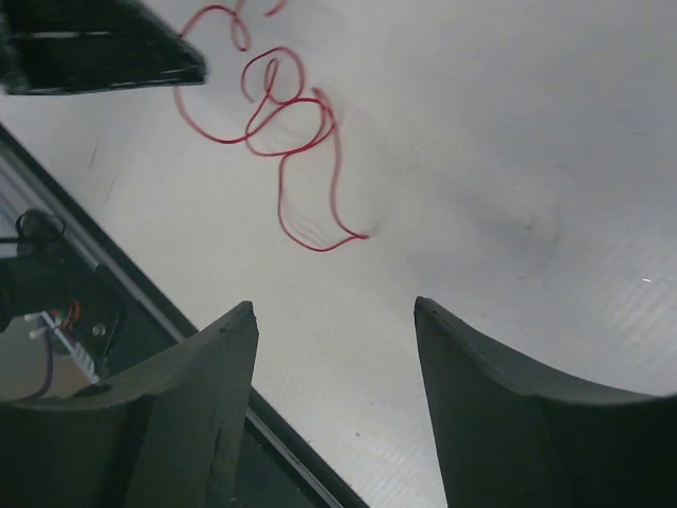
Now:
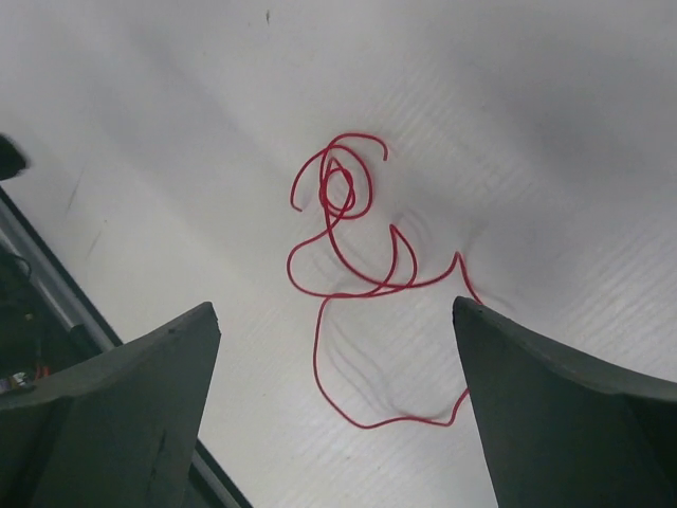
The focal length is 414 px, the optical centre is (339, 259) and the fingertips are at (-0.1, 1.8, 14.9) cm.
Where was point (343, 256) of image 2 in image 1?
[286, 123]
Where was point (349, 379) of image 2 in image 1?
[308, 232]
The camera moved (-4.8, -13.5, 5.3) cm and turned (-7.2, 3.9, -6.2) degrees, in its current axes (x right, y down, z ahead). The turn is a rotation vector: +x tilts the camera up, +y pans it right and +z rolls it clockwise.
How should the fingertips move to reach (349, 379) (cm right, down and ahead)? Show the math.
Same point in image 1: (308, 232)
Lens distortion: small
Without the rotation = (308, 232) rotated by (7.2, -3.9, 6.2) degrees = (285, 174)
Shift in y = 174 − 379 = -205 px
Pixels from centre = 174 − 259 = -85 px
Depth = (focal length × move down − pixels from centre × move ahead) ÷ shift = (414 × (-13.5) − (-85) × 5.3) ÷ (-205) = (-5589 − (-450.5)) ÷ (-205) = -5138.5 ÷ (-205) = 25.1 cm
Right of the camera = (x − centre x) × depth ÷ focal length = (349 − 339) × 25.1 ÷ 414 = 0.6 cm
Down from the camera = (y − centre y) × depth ÷ focal length = (379 − 259) × 25.1 ÷ 414 = 7.3 cm
From the fingertips = (right, down, depth) − fingertips = (0.6, 7.3, 25.1) − (-0.1, 1.8, 14.9) = (0.7, 5.5, 10.2) cm
Would the fingertips close on that exact spot? no
